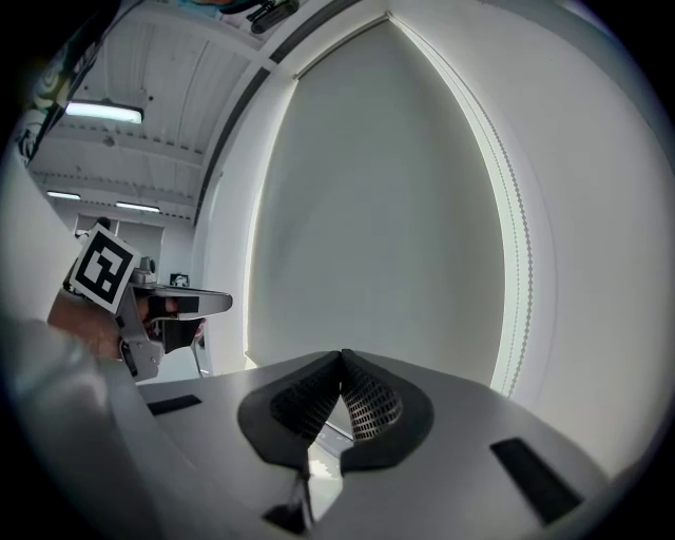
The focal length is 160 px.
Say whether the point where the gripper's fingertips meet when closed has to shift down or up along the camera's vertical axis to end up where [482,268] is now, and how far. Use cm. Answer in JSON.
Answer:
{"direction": "up", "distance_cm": 5.7}

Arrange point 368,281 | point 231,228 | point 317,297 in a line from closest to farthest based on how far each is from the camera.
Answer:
point 368,281 < point 317,297 < point 231,228

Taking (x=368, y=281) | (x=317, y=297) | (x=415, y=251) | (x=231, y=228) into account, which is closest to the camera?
(x=415, y=251)

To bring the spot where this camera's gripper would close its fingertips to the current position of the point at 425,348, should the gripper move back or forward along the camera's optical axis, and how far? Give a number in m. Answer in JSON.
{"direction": "forward", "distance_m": 0.114}

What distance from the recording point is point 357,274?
314mm

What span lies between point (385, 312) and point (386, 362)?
194mm

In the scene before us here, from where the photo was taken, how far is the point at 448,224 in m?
0.21

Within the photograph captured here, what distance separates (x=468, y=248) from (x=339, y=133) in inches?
18.27

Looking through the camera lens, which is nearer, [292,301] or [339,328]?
[339,328]

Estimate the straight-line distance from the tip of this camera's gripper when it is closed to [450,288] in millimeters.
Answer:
201

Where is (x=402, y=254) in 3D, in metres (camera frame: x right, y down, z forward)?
(0.107, -0.028, 0.260)

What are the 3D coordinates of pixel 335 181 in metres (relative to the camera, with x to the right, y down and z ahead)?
(-0.008, -0.227, 0.375)

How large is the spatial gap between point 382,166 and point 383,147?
0.178 feet

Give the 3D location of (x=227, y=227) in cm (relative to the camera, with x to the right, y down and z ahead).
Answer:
(-47.4, -18.6, 58.4)

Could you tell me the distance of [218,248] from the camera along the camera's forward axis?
562 mm

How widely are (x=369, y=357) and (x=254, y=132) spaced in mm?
1055

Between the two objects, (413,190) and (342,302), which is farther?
(342,302)

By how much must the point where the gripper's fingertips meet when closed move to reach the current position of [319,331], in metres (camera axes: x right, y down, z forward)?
(-0.042, 0.093, 0.262)

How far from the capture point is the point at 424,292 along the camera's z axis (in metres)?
0.23

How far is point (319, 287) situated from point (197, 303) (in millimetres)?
260

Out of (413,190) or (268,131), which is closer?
(413,190)

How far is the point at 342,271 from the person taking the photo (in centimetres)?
33.8

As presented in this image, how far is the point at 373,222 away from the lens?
0.30 metres

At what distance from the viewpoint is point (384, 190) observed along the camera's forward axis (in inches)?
11.33

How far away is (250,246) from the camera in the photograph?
657mm

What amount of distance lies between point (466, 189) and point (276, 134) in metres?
0.98

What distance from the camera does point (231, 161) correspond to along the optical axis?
632 mm
